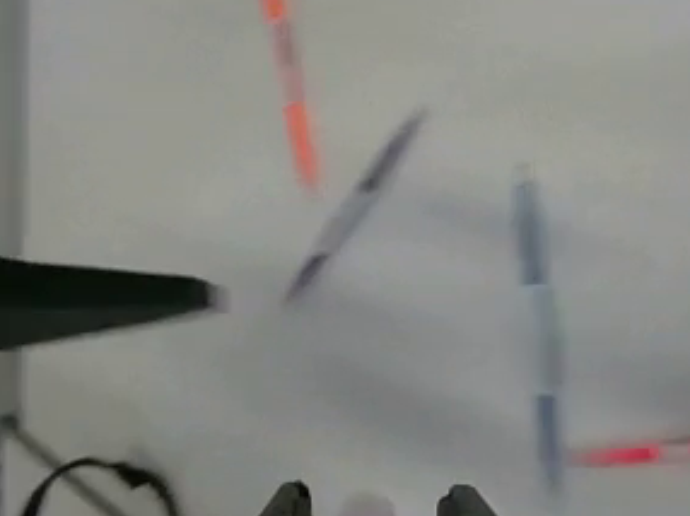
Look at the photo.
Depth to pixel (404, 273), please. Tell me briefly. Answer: In this image, the depth of pixel (404, 273) is roughly 0.477 metres.
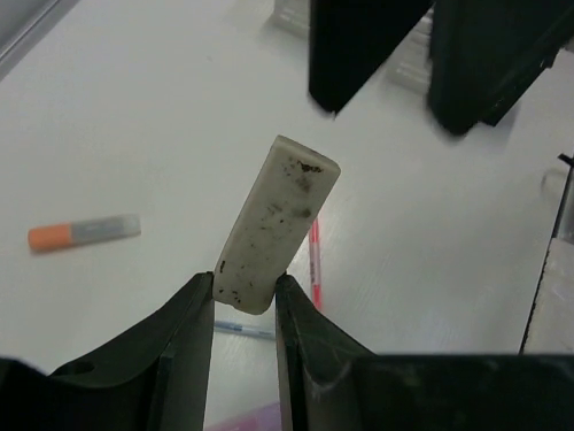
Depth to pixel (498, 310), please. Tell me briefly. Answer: In this image, the depth of pixel (498, 310) is roughly 0.497 metres.
